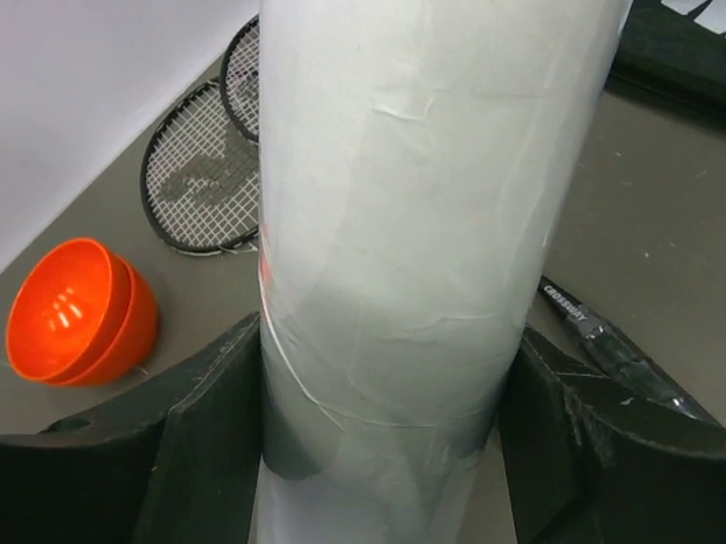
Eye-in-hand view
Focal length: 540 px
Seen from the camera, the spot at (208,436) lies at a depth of 3.7 inches.
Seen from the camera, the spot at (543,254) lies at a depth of 3.9 inches.
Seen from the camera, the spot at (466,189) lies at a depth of 3.2 inches.
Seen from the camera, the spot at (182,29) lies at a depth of 24.1 inches.
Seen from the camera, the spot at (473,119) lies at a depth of 3.0 inches.
